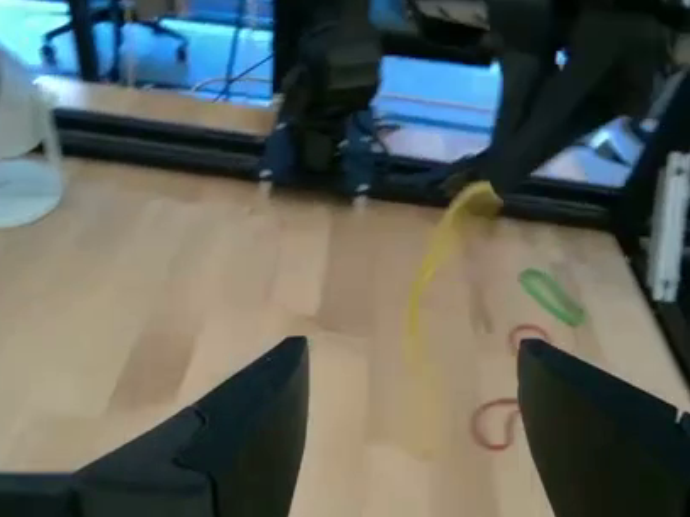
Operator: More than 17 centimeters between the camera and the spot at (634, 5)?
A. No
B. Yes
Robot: B. Yes
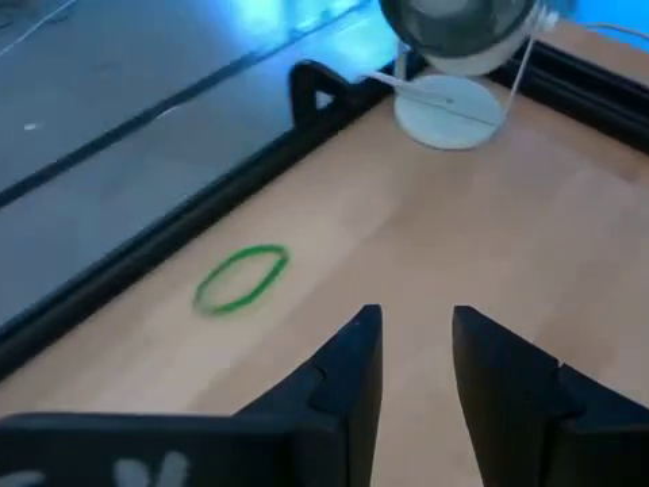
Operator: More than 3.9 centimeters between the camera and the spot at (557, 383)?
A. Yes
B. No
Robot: A. Yes
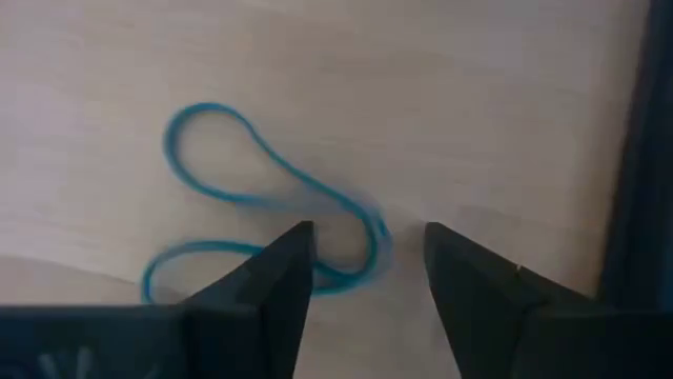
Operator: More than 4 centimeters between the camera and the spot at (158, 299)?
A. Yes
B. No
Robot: A. Yes
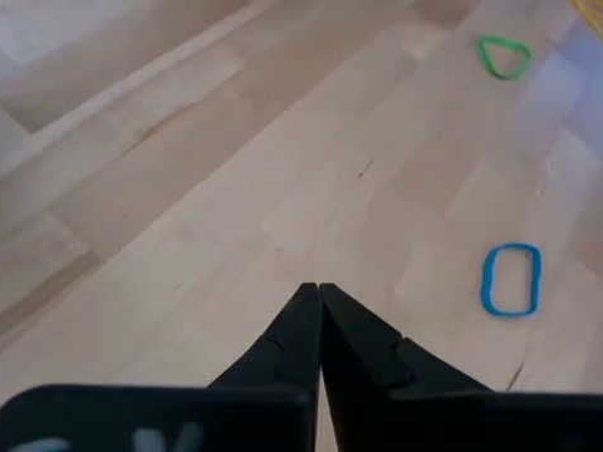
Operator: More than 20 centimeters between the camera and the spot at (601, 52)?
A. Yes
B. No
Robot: A. Yes
